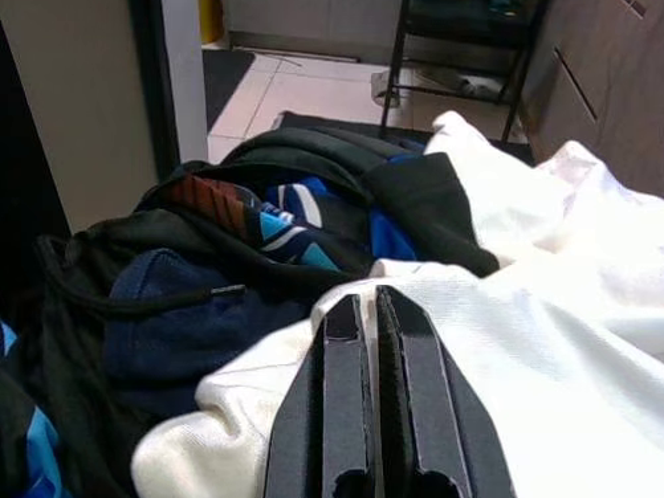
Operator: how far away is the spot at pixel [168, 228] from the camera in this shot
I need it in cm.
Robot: 21.1 cm.
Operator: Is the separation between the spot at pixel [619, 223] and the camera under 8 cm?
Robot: No.
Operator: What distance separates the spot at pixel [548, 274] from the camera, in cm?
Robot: 15.9 cm.
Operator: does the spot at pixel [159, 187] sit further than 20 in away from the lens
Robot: No.
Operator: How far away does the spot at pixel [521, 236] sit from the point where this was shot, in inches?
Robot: 8.3 in.
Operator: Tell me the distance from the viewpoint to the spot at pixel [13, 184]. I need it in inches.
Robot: 11.2 in.
